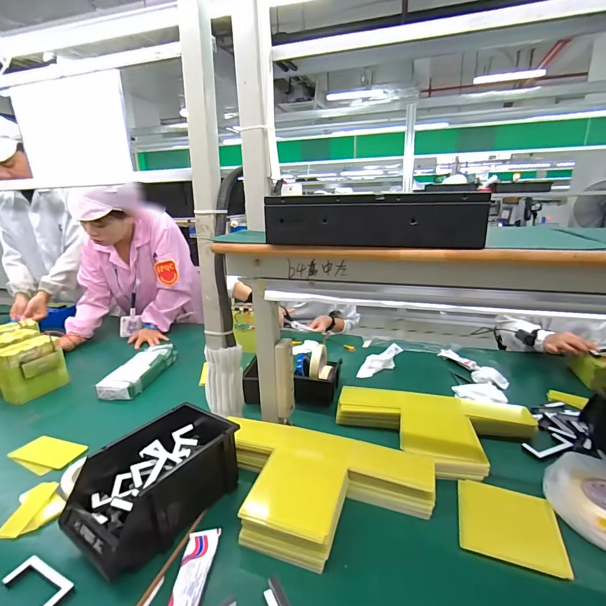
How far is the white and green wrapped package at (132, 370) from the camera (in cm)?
109.0
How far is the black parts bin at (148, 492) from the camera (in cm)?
61.8
